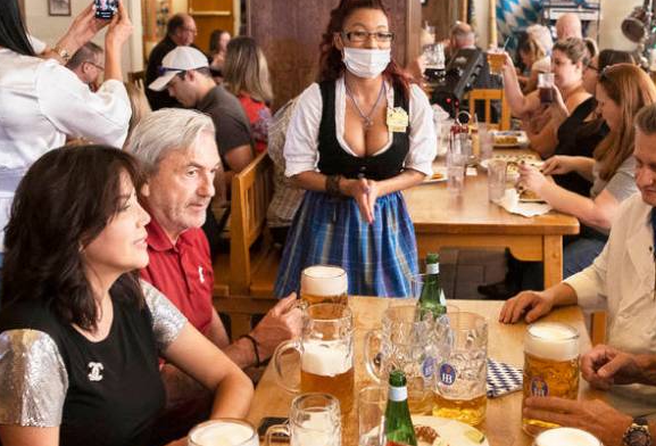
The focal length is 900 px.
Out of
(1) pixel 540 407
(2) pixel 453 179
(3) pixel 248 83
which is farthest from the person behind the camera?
(3) pixel 248 83

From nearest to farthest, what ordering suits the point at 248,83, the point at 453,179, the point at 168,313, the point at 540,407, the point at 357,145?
the point at 540,407 → the point at 168,313 → the point at 357,145 → the point at 453,179 → the point at 248,83

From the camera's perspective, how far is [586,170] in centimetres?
393

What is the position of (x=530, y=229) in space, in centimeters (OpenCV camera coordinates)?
(73, 2, 322)

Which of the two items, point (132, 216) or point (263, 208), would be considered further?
point (263, 208)

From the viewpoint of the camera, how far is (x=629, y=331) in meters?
2.31

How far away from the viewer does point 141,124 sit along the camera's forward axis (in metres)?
2.39

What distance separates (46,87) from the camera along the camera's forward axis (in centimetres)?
250

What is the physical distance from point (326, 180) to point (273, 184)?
1.00 meters

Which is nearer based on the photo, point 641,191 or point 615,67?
point 641,191

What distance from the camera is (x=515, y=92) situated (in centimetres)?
562

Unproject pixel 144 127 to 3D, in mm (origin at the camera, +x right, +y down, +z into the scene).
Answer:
(-462, -245, 2356)

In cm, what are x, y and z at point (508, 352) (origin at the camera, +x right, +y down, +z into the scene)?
(42, 30, 208)

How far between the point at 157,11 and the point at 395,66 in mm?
11066

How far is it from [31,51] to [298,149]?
953 millimetres

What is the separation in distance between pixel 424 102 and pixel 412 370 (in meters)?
1.57

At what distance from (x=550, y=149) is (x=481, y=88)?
7.64 ft

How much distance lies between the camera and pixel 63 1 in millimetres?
12278

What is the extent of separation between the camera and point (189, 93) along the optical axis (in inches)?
173

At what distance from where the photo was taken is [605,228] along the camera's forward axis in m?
3.31

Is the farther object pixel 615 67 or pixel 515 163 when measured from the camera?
pixel 515 163

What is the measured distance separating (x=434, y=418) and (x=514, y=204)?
6.01ft

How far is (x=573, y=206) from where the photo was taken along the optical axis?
328 cm
